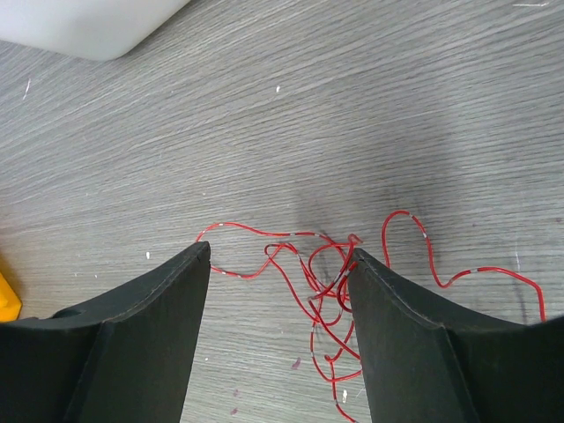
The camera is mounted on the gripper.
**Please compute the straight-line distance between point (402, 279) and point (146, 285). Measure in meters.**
0.074 meters

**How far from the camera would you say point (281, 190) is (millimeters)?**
219 millimeters

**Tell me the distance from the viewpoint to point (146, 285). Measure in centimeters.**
9.6 centimeters

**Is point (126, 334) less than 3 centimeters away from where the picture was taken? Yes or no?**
no

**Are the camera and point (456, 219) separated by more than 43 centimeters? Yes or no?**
no

